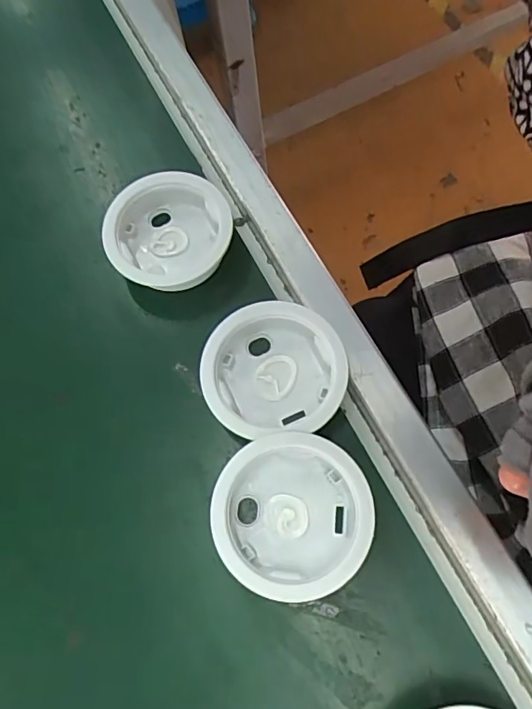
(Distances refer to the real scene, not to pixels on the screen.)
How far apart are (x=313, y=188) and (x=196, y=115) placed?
97.0cm

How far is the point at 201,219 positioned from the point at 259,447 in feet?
0.501

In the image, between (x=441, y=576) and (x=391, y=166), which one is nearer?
(x=441, y=576)

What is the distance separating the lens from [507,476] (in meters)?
0.197

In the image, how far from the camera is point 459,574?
0.250 meters

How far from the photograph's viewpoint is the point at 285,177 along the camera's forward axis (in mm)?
1254

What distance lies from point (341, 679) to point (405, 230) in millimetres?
1114

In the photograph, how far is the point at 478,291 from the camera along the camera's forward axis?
402mm

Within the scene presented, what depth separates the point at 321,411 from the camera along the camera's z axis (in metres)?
0.259

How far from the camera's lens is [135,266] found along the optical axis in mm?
299

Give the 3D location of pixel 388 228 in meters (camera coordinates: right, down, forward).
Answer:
(0.284, -0.292, 1.227)

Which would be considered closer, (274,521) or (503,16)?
(274,521)

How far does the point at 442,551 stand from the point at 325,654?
0.072m

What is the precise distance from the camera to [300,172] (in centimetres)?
125.9

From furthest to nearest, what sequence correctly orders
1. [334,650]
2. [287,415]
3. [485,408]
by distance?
[485,408], [287,415], [334,650]

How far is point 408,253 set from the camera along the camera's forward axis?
0.455 meters

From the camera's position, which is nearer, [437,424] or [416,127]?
[437,424]

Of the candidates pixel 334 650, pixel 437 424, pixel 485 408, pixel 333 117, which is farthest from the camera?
pixel 333 117

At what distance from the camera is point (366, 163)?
4.262 ft

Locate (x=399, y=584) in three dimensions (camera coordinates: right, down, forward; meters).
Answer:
(0.063, 0.109, 0.252)

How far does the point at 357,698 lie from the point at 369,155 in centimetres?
125.2

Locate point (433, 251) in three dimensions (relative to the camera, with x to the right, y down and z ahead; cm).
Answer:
(13.9, -8.6, 44.1)

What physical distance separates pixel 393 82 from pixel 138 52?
1.013 meters
